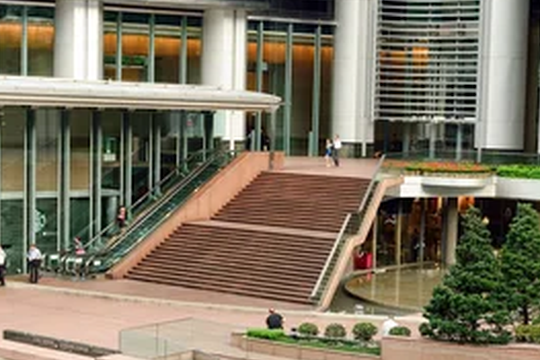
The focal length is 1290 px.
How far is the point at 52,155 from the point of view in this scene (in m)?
48.7

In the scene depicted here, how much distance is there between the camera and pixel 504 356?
3235cm

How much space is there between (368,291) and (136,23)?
80.1 feet

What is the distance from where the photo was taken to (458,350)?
3263cm

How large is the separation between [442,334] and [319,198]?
1899 centimetres

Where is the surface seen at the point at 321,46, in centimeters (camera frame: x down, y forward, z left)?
(-719, 7011, -278)

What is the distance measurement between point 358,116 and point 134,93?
894 inches

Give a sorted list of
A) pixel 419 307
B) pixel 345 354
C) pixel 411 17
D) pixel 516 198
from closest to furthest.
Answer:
pixel 345 354
pixel 419 307
pixel 516 198
pixel 411 17

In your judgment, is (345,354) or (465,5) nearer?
(345,354)

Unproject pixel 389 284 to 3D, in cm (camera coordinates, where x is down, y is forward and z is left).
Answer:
(399, 4914, -454)

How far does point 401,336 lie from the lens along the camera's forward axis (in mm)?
34406

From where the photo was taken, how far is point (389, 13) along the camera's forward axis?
68.3 m

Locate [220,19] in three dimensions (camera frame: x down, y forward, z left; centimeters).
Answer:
(-804, 6568, 245)

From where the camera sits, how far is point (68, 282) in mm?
46052

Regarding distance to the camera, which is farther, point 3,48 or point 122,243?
point 3,48

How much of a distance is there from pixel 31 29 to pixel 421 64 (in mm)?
19473

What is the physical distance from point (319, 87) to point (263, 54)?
3.49 m

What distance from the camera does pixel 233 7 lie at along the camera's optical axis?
6478 centimetres

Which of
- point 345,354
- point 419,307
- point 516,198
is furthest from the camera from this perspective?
point 516,198

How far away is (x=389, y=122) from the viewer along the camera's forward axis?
69489mm

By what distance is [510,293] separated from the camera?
115ft

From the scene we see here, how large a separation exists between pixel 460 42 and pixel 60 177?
24.3 metres

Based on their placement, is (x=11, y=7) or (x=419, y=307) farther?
(x=11, y=7)
